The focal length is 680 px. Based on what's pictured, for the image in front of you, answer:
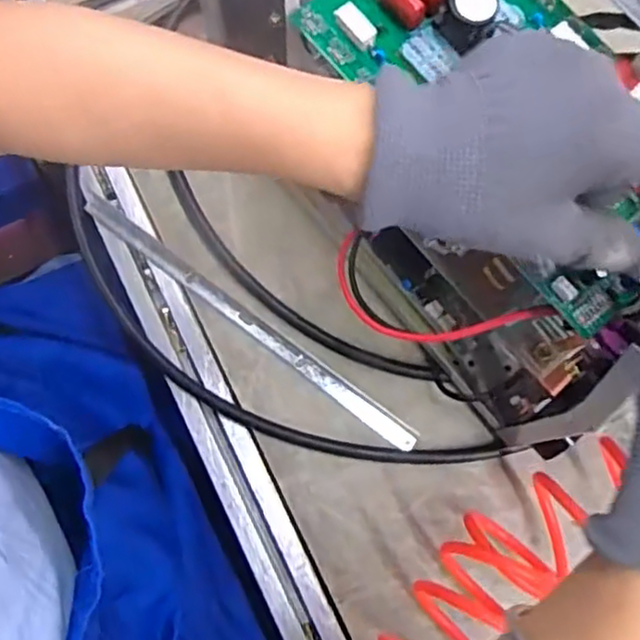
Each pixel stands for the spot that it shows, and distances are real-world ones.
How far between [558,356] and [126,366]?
1.291 ft

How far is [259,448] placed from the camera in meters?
0.505

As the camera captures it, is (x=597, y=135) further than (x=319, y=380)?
No

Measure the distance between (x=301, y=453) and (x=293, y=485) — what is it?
2.4cm

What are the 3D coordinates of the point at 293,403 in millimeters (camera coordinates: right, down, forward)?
(-20, 63, 514)

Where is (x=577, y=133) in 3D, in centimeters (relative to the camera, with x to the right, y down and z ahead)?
(8.9, -6.5, 23.5)

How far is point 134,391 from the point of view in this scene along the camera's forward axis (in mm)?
633

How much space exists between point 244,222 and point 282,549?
0.253 m

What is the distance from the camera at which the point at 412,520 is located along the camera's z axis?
497 mm

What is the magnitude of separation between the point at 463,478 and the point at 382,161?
31.5cm

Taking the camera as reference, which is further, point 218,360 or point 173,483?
point 173,483

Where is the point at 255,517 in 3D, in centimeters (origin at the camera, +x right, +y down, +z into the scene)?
(-4.8, 14.6, 50.1)

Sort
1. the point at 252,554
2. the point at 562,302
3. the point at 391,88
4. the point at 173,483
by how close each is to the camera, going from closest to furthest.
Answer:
the point at 391,88
the point at 562,302
the point at 252,554
the point at 173,483

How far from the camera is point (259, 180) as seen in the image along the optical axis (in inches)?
21.74

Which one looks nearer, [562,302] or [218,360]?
[562,302]

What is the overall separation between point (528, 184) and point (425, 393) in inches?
11.57

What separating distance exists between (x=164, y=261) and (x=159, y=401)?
6.65 inches

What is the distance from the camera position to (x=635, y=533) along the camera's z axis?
0.758ft

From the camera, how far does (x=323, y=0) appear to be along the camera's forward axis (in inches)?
14.36

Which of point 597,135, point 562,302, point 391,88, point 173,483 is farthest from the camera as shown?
point 173,483

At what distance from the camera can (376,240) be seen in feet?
1.628

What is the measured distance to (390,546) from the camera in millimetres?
493

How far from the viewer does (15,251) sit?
87.2cm
